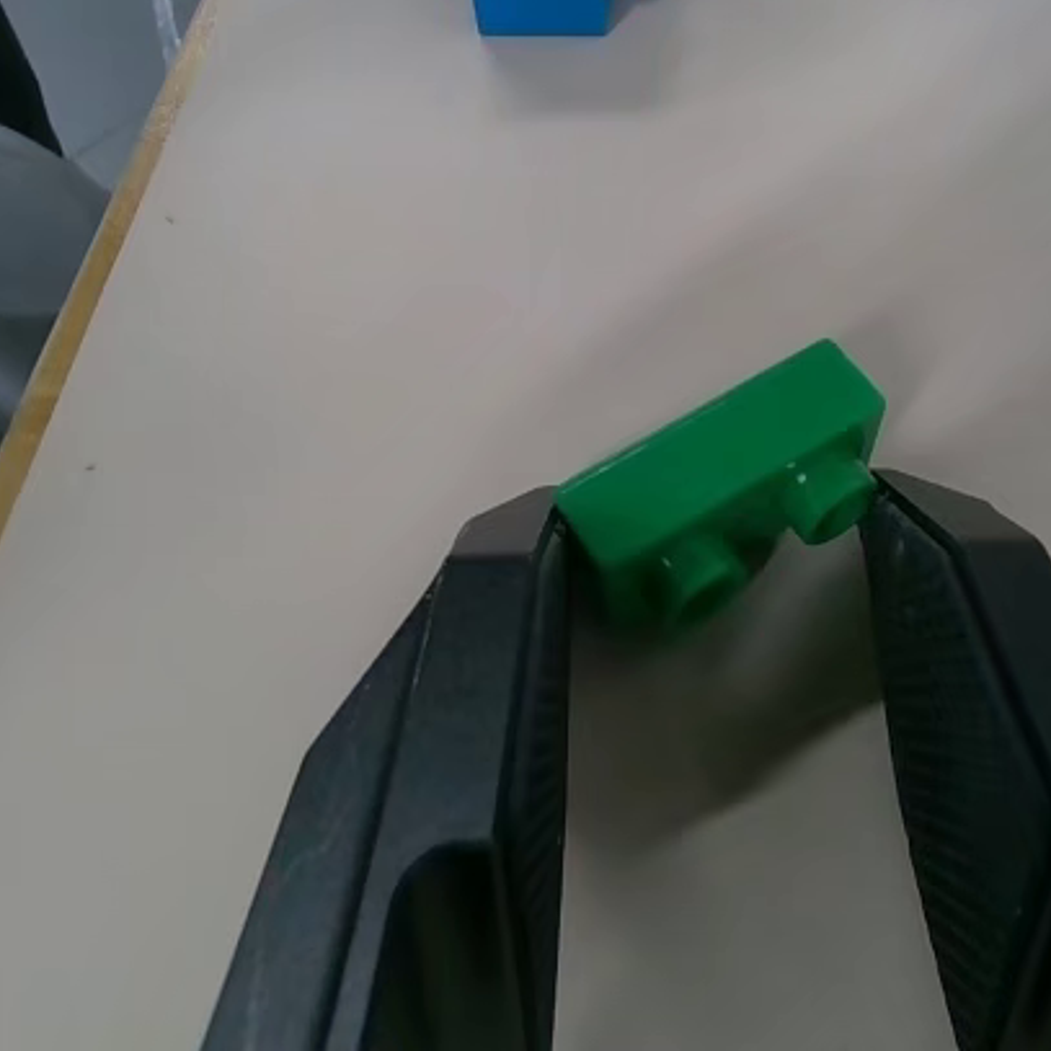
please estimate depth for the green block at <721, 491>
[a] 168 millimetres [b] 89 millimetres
b
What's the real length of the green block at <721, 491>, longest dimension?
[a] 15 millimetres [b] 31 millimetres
b
